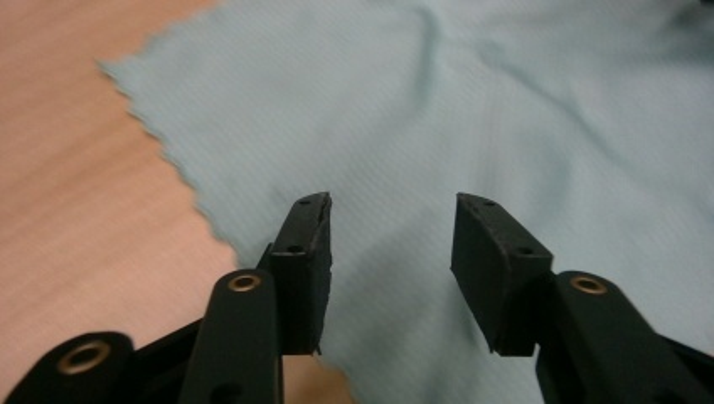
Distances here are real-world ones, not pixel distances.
| distance from point (x=271, y=47) to point (x=47, y=214) | 112 mm |
| farther from viewpoint point (x=271, y=47) vs point (x=47, y=214) | point (x=271, y=47) |
| range point (x=374, y=290) to point (x=297, y=61) | 109 mm |
